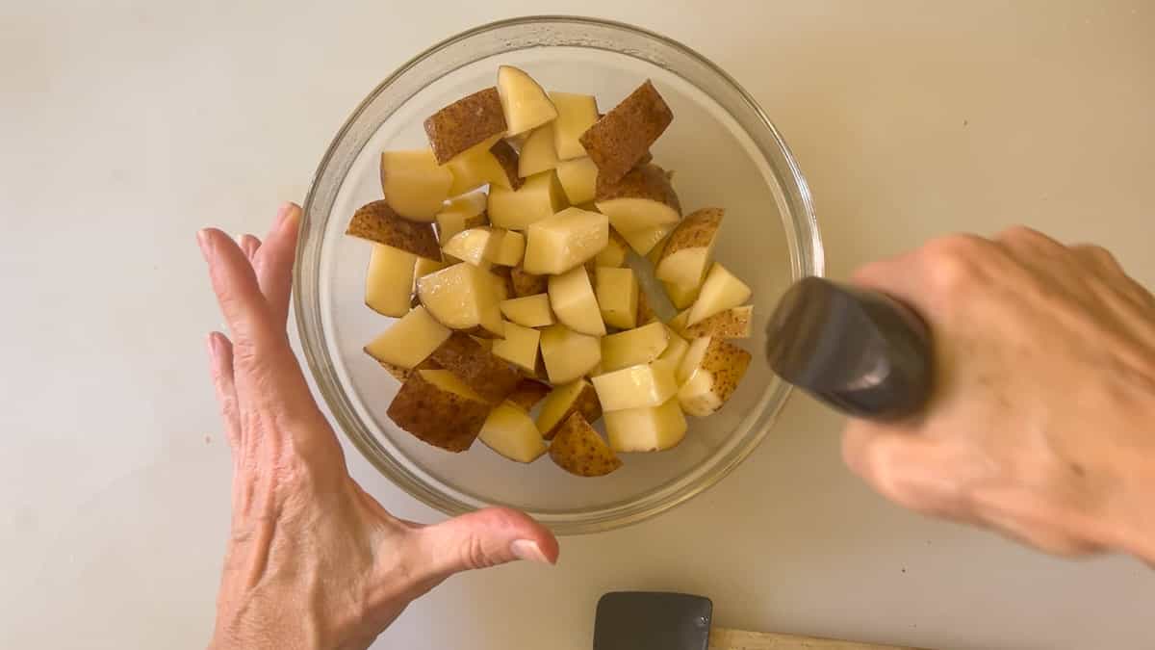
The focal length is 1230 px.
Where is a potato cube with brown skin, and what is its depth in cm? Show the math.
Position in the image: (439, 409)
Opposite edges: (397, 393), (483, 425)
Apparent span = sqrt((483 - 397)^2 + (425 - 393)^2) = 92 px
Real span: about 3.7 cm
Distance = focal length * real span / apparent span = 1230 * 3.7 / 92 = 49.5 cm
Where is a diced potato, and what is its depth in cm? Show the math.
Position in the image: (628, 132)
Opposite edges: (597, 168), (660, 95)
Apparent span = sqrt((660 - 597)^2 + (168 - 95)^2) = 96 px
Real span: about 3.9 cm
Distance = focal length * real span / apparent span = 1230 * 3.9 / 96 = 50.0 cm
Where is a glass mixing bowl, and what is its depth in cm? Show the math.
Position in the image: (705, 178)
Opposite edges: (348, 437), (751, 99)
Apparent span = sqrt((751 - 348)^2 + (437 - 99)^2) = 526 px
Real span: about 23.3 cm
Distance = focal length * real span / apparent span = 1230 * 23.3 / 526 = 54.5 cm
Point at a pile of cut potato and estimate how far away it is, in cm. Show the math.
Position in the image: (549, 281)
Opposite edges: (434, 115), (663, 448)
Apparent span = sqrt((663 - 434)^2 + (448 - 115)^2) = 404 px
Real span: about 17.0 cm
Distance = focal length * real span / apparent span = 1230 * 17.0 / 404 = 51.8 cm
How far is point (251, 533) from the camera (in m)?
0.496
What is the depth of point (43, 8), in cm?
57.9
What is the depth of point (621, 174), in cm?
50.5
